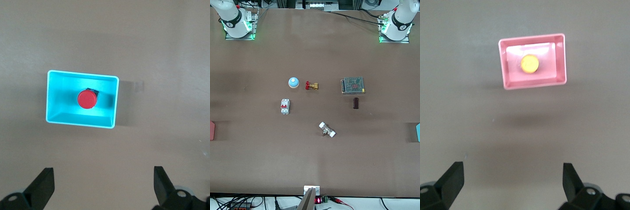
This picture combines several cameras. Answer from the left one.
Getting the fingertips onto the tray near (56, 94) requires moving 4.8 in left, 2.8 in up and 8.8 in forward.
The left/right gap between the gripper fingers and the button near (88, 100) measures 1.7 in left.
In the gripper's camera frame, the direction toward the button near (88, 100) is up.
